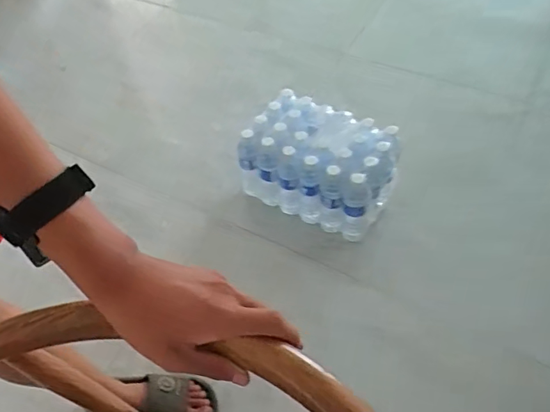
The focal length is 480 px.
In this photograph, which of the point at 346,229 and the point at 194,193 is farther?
the point at 194,193

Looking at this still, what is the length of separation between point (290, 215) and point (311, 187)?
15.5 centimetres

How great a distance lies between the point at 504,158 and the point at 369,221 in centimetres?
99.4

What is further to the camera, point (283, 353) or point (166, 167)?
point (166, 167)

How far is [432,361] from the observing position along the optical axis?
1006 mm

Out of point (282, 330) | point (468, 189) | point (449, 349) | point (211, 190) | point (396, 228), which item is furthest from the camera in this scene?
point (468, 189)

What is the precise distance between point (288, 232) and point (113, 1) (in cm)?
146.5

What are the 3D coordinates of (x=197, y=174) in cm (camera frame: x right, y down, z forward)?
(-22.7, -9.2, 140.0)

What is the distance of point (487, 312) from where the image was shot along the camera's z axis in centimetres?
103.0

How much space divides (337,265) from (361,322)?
150 mm

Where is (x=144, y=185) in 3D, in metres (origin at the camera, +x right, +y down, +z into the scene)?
(-0.388, -0.060, 1.423)

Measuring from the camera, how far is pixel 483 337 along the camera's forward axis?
1005 millimetres

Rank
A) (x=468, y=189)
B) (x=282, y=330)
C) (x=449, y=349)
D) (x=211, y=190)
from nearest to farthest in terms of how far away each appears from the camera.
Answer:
1. (x=282, y=330)
2. (x=449, y=349)
3. (x=211, y=190)
4. (x=468, y=189)

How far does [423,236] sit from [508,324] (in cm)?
26.4

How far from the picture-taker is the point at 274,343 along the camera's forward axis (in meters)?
0.362

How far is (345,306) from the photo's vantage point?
3.663ft

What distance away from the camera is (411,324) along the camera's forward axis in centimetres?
106.4

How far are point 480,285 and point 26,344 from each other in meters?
0.932

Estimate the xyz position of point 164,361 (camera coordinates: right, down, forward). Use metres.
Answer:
(-0.083, 0.117, 0.363)

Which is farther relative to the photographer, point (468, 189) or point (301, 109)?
point (468, 189)

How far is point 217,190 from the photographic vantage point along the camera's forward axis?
1335 millimetres

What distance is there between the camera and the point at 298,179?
3.735 feet

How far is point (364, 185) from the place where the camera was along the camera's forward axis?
103.6 cm
